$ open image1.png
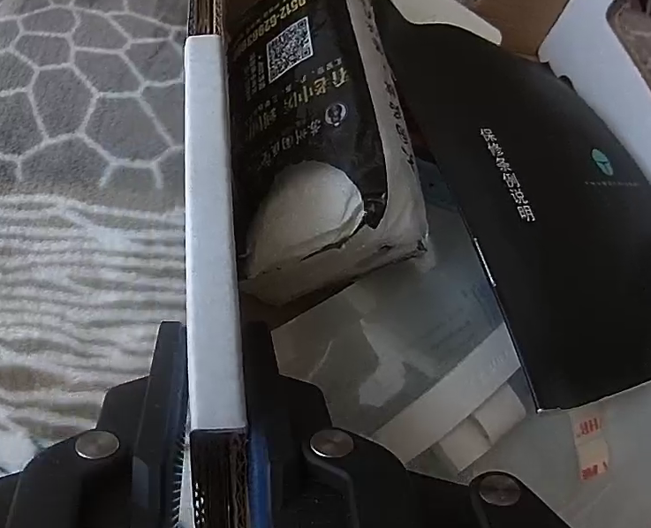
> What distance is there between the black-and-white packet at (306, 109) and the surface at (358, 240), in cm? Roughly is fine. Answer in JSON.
{"answer_cm": 4}
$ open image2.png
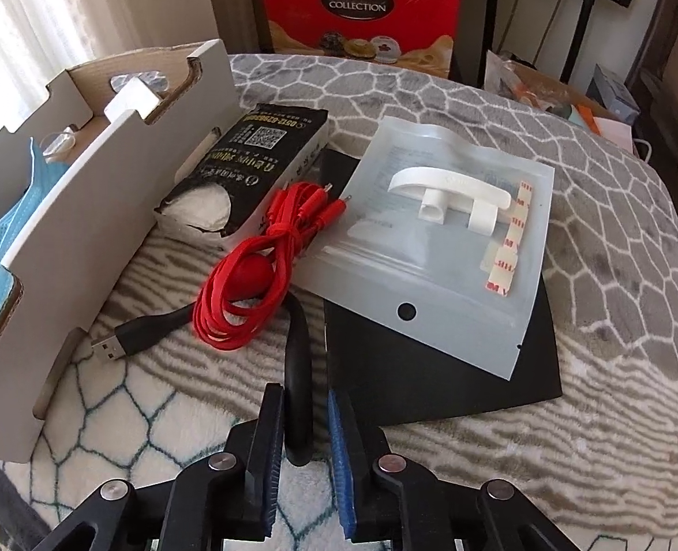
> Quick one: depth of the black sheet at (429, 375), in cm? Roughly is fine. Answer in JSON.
{"answer_cm": 13}
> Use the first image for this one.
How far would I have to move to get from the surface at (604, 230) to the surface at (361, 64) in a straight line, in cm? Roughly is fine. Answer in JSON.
{"answer_cm": 9}
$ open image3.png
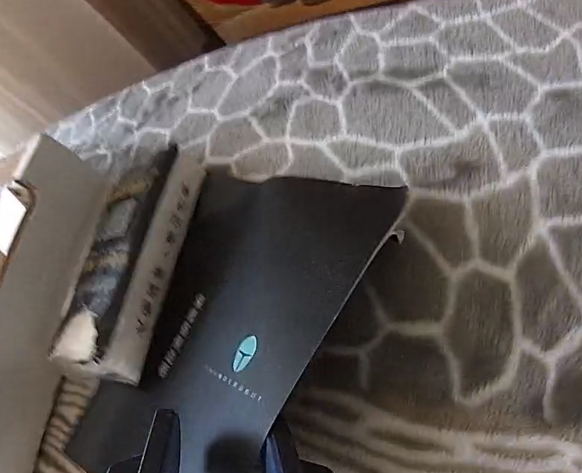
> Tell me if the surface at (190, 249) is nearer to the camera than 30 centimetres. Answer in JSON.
{"answer": true}
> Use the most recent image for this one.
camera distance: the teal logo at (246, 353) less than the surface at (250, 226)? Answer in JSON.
{"answer": true}
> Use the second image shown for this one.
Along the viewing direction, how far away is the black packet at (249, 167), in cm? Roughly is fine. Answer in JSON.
{"answer_cm": 16}
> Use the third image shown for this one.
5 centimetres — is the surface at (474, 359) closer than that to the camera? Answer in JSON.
{"answer": false}
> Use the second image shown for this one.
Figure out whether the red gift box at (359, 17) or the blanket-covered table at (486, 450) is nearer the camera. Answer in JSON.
{"answer": "blanket-covered table"}
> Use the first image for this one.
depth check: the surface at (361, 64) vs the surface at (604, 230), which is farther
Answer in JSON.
{"answer": "surface at (604, 230)"}
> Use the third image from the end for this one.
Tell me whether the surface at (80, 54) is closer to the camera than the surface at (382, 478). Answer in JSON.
{"answer": false}
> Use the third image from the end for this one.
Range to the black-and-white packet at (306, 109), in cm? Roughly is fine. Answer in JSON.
{"answer_cm": 14}
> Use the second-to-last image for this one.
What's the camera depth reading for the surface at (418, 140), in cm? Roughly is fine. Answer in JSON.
{"answer_cm": 18}
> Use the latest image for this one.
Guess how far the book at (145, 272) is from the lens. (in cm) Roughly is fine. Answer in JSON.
{"answer_cm": 16}
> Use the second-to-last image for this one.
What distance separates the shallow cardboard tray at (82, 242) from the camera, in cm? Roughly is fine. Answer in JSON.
{"answer_cm": 13}
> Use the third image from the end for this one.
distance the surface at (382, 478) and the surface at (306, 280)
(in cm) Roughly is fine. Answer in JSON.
{"answer_cm": 7}
